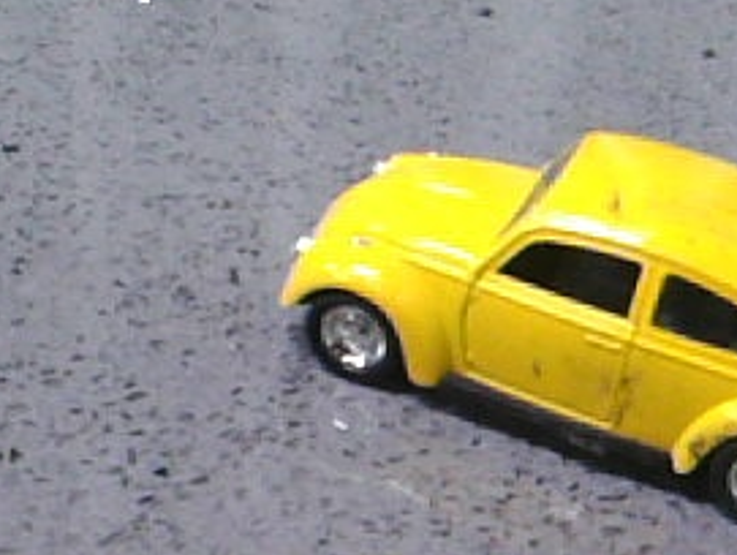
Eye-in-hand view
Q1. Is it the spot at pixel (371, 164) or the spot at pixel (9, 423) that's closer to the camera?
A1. The spot at pixel (9, 423)

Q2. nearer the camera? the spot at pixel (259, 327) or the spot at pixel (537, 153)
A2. The spot at pixel (259, 327)

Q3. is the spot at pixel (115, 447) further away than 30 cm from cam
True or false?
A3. False

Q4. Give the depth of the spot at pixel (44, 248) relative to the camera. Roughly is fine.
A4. 24 cm

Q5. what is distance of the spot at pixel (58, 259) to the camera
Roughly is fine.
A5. 24 cm

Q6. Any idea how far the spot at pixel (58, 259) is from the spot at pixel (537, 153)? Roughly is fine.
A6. 11 cm

